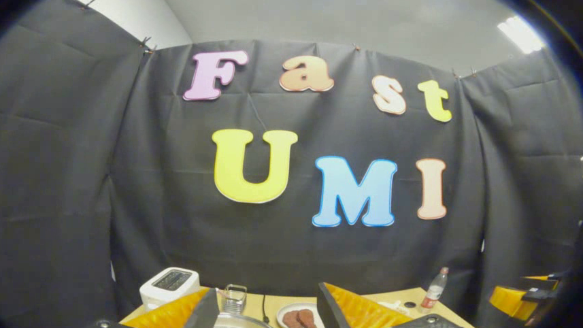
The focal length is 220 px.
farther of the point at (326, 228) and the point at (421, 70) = point at (421, 70)
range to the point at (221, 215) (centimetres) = 72.6
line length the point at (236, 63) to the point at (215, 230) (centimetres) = 76.0
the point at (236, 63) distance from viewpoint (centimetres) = 79.9
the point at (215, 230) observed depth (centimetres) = 71.8
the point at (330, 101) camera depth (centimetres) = 80.3
